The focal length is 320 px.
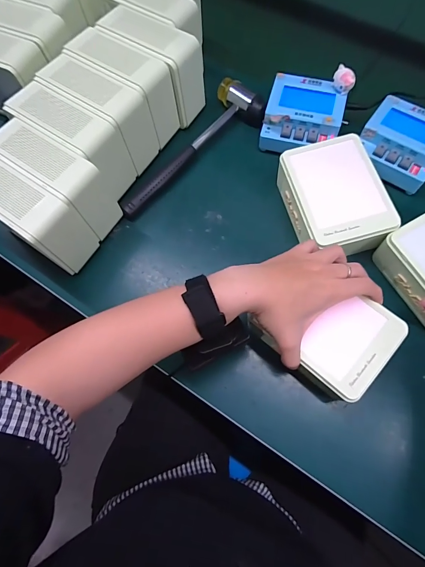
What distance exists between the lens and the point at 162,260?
436 millimetres

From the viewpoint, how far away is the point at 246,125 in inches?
18.99

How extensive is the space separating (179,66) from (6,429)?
0.43 m

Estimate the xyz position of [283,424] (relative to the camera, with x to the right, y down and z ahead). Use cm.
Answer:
(8.4, 16.6, 37.4)

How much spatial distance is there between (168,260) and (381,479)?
1.167ft

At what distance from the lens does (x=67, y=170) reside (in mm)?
364

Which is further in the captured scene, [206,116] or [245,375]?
[206,116]

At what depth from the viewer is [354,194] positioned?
386 millimetres

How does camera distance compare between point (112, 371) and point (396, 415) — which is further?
point (396, 415)

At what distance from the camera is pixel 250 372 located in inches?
15.36

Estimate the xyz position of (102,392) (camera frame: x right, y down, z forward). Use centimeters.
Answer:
(-9.5, 9.4, 27.7)

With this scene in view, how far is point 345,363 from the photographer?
1.057 feet

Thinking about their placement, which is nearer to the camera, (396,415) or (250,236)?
(396,415)

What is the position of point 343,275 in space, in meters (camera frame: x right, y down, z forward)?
(0.132, -0.008, 0.325)

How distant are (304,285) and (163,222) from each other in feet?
0.75

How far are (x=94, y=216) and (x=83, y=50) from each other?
0.22 m

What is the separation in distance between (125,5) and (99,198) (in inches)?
10.62

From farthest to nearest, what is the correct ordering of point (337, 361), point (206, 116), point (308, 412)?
point (206, 116), point (308, 412), point (337, 361)

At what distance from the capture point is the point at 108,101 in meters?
0.39

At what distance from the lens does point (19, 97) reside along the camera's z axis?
16.19 inches

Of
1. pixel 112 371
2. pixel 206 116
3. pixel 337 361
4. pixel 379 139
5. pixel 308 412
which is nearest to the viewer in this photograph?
pixel 112 371

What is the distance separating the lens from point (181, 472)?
46.2cm
